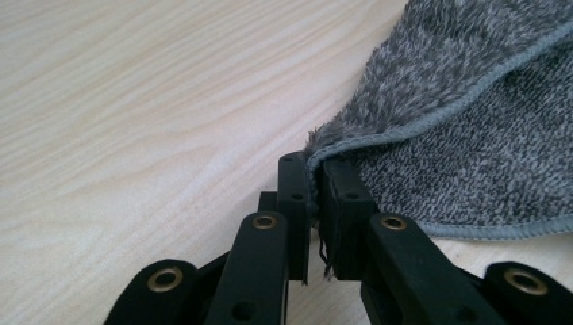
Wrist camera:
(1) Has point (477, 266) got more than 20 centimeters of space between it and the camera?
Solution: No
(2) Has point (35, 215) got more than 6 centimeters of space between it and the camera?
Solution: Yes
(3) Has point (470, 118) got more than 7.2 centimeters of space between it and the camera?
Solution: Yes
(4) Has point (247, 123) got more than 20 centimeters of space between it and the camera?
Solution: No
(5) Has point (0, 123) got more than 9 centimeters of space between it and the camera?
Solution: Yes
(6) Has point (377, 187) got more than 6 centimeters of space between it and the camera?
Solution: Yes
